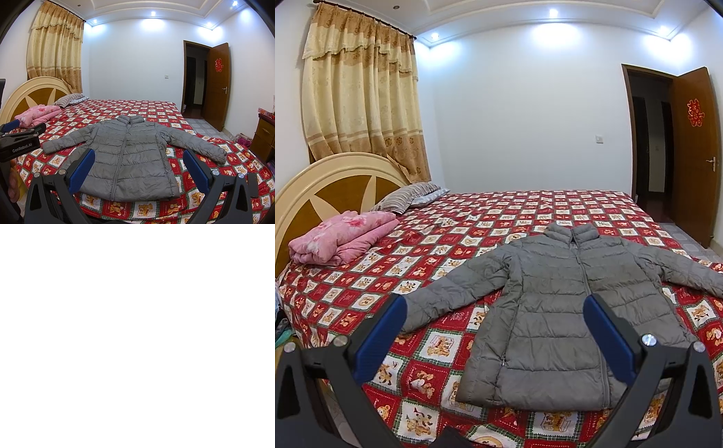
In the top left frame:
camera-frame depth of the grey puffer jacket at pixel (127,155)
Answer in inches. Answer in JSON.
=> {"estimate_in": 17.3}
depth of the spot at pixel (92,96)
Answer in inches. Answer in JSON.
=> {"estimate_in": 105.9}
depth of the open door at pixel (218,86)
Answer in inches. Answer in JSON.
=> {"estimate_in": 74.3}
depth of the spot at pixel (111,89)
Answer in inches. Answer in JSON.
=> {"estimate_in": 101.5}
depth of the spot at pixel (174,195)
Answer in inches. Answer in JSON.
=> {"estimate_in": 9.2}
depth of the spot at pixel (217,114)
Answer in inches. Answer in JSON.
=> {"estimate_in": 80.4}
